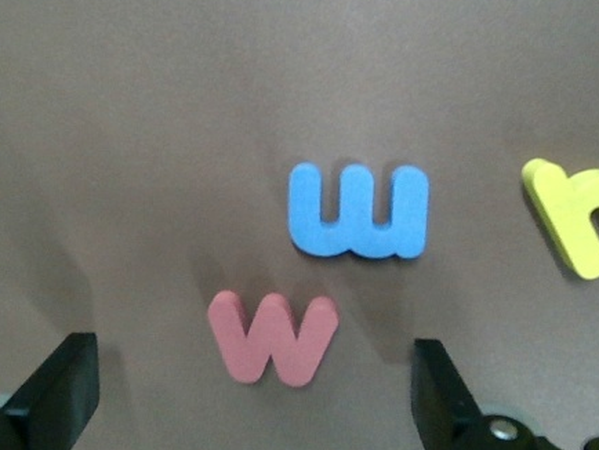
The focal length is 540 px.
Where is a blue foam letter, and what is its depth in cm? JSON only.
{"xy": [355, 232], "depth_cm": 14.1}
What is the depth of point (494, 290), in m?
0.148
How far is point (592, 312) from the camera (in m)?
0.148
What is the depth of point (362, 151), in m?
0.145
